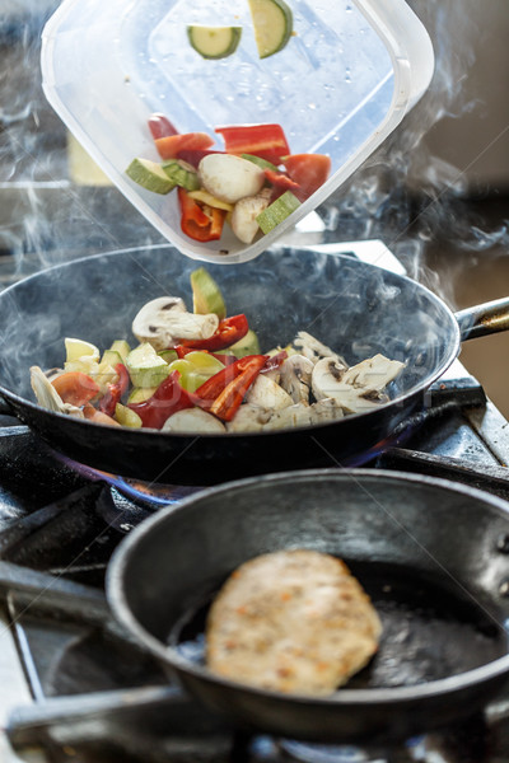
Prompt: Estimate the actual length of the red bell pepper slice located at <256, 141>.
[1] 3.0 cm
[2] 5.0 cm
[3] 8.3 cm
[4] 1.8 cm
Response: 2

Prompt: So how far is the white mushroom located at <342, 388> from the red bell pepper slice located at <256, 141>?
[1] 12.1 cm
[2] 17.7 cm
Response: 2

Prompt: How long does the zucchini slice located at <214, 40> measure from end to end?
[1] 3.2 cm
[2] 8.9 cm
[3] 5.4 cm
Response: 1

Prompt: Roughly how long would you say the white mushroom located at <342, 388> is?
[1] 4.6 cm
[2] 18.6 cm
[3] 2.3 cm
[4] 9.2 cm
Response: 1

